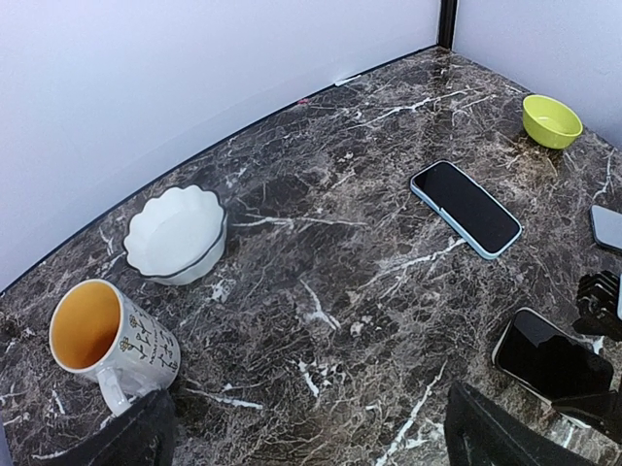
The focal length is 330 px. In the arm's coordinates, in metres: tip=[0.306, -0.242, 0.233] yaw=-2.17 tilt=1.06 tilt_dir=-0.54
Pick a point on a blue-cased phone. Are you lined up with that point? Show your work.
Blue-cased phone: pixel (443, 186)
Going straight down, the gripper lands at: (335, 435)
Gap right in the picture ~ 0.157 m
Gap up in the picture ~ 0.278 m
Picture right, in the arm's axes = (cos(yaw), sin(yaw)) = (cos(-2.17), sin(-2.17)) = (-0.564, -0.826)
Picture up, in the arm's axes = (-sin(yaw), cos(yaw)) = (0.826, -0.564)
Move = gap right * picture right + gap up * picture up = 0.157 * (-0.564, -0.826) + 0.278 * (0.826, -0.564) = (0.141, -0.286) m
Target = tip + move = (0.306, -0.242) + (0.141, -0.286) = (0.447, -0.528) m
Distance to move = sqrt(0.141**2 + (-0.286)**2) = 0.319 m
Lined up (within 0.02 m)? 0.319 >= 0.02, so no
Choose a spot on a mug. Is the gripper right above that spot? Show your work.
Mug: pixel (89, 330)
Going straight down, the gripper lands at: (335, 435)
Gap right in the picture ~ -0.230 m
Gap up in the picture ~ 0.076 m
Picture right, in the arm's axes = (cos(yaw), sin(yaw)) = (cos(-2.17), sin(-2.17)) = (-0.564, -0.826)
Picture up, in the arm's axes = (-sin(yaw), cos(yaw)) = (0.826, -0.564)
Move = gap right * picture right + gap up * picture up = -0.230 * (-0.564, -0.826) + 0.076 * (0.826, -0.564) = (0.192, 0.147) m
Target = tip + move = (0.306, -0.242) + (0.192, 0.147) = (0.498, -0.095) m
Distance to move = sqrt(0.192**2 + 0.147**2) = 0.242 m
Lined up (within 0.02 m)? 0.242 >= 0.02, so no
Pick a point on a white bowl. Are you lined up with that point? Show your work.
White bowl: pixel (173, 243)
Going straight down, the gripper lands at: (335, 435)
Gap right in the picture ~ -0.197 m
Gap up in the picture ~ 0.226 m
Picture right, in the arm's axes = (cos(yaw), sin(yaw)) = (cos(-2.17), sin(-2.17)) = (-0.564, -0.826)
Picture up, in the arm's axes = (-sin(yaw), cos(yaw)) = (0.826, -0.564)
Move = gap right * picture right + gap up * picture up = -0.197 * (-0.564, -0.826) + 0.226 * (0.826, -0.564) = (0.298, 0.035) m
Target = tip + move = (0.306, -0.242) + (0.298, 0.035) = (0.604, -0.207) m
Distance to move = sqrt(0.298**2 + 0.035**2) = 0.300 m
Lined up (within 0.02 m)? 0.300 >= 0.02, so no
